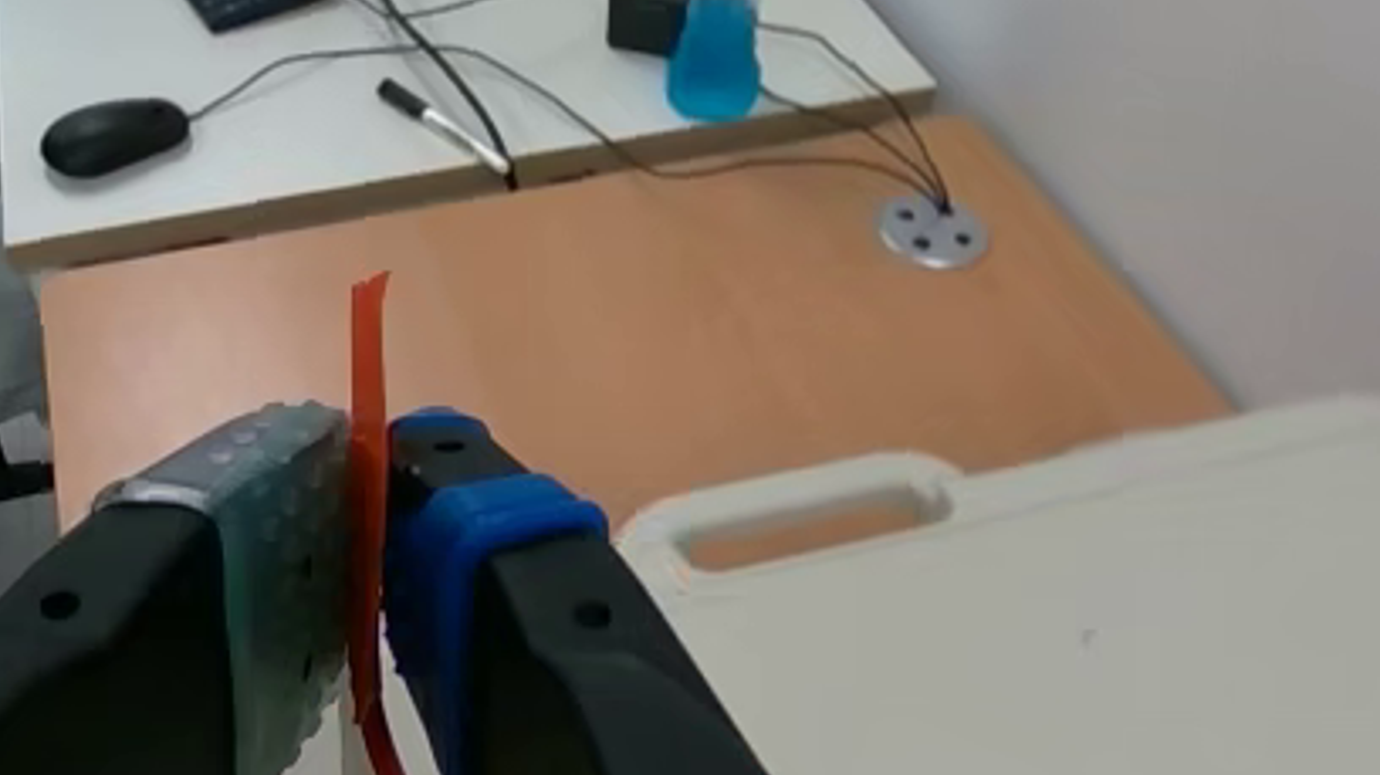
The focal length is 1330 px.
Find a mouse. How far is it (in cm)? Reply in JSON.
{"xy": [93, 143], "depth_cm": 91.0}
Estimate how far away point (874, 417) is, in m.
0.79
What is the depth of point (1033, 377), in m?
0.81
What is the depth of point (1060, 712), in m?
0.42
